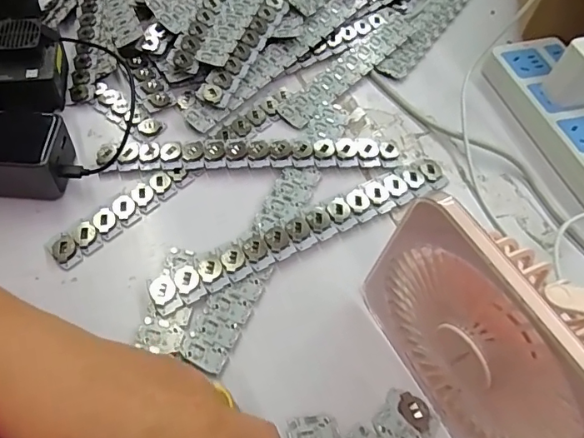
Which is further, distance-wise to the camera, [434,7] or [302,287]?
[434,7]

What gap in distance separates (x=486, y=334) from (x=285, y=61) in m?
0.29

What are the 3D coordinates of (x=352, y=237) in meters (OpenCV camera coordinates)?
(0.042, 0.012, 0.382)

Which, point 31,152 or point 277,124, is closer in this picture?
point 31,152

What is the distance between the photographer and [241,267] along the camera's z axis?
351mm

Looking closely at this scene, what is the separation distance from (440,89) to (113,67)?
1.015ft

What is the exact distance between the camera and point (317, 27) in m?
0.47

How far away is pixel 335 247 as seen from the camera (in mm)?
377

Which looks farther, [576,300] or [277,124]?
[277,124]

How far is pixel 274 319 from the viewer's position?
1.139ft

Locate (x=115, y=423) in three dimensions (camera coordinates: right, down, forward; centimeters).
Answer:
(-7.5, 8.5, 20.6)

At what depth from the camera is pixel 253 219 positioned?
378 mm

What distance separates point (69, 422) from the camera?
19.8cm

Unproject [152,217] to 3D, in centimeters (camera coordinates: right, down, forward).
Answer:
(-11.2, -0.1, 37.4)

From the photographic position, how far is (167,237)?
367 mm

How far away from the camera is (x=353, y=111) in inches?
17.70

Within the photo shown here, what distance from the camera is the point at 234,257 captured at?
1.156 feet

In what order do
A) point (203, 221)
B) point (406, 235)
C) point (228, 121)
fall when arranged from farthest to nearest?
point (228, 121) → point (203, 221) → point (406, 235)

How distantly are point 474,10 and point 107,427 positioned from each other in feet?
1.75

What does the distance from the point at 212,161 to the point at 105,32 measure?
185 millimetres

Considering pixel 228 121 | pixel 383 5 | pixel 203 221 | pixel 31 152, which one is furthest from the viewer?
pixel 383 5

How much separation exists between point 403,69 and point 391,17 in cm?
6.3

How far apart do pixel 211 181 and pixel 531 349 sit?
0.23m
